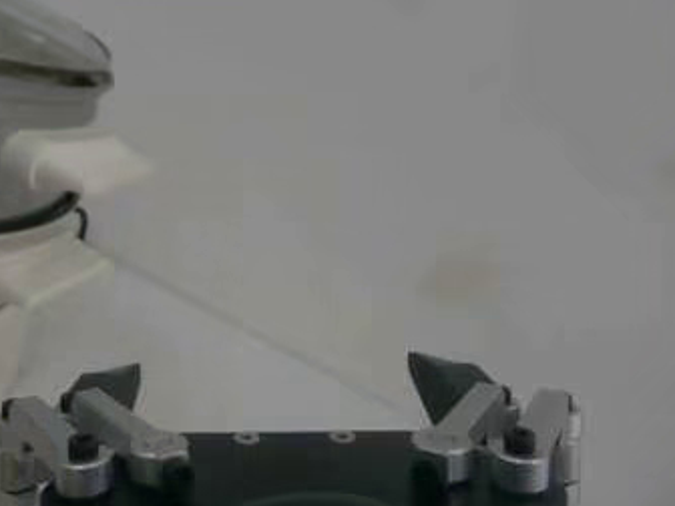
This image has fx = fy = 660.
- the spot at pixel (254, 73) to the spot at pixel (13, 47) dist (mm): 351
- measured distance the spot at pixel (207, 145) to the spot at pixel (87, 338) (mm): 222
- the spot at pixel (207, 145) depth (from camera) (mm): 634
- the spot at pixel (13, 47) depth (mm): 284
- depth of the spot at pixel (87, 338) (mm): 519
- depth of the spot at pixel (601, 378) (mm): 618
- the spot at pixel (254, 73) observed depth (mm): 619
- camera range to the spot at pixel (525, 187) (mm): 590
